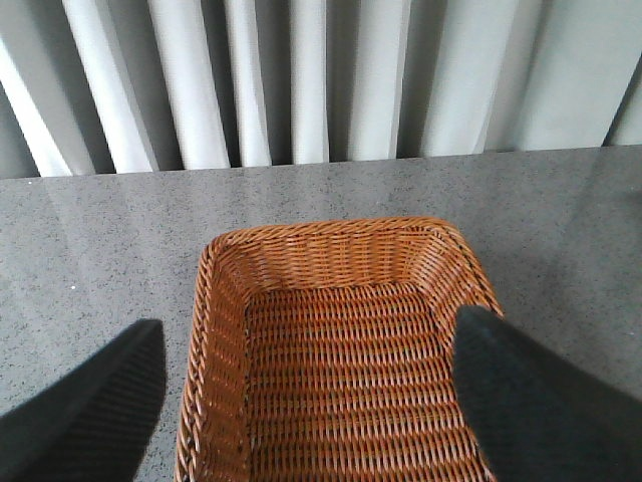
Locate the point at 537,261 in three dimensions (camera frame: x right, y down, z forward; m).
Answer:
(0.234, 0.046, 0.538)

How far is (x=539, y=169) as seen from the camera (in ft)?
2.208

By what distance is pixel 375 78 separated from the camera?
0.612 meters

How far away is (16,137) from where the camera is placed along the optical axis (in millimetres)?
640

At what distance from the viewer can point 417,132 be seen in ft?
2.275

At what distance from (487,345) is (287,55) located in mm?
557

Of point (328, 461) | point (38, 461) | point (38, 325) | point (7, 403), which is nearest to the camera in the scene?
point (38, 461)

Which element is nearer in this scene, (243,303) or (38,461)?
(38,461)

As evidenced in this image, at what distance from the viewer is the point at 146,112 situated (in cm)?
62.2

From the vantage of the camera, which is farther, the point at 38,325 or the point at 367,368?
the point at 38,325

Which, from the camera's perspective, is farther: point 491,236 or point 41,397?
point 491,236

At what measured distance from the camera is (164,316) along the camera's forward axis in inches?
18.73

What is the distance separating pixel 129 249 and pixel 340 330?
10.26 inches

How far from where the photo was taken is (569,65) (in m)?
0.623

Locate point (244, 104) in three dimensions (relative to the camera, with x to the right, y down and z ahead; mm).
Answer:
(-97, -143, 617)

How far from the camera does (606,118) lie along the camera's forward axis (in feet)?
2.175

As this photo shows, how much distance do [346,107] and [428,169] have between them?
0.140 m

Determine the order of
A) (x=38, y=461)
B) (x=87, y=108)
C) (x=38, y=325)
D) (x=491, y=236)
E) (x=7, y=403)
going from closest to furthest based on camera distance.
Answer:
1. (x=38, y=461)
2. (x=7, y=403)
3. (x=38, y=325)
4. (x=491, y=236)
5. (x=87, y=108)

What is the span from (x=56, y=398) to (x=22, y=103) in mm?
609

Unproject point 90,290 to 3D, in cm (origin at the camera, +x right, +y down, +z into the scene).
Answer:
(-23.4, 7.3, 50.3)

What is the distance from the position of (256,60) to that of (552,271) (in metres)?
0.406

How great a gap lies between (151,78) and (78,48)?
0.084 metres

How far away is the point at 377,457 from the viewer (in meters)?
0.362
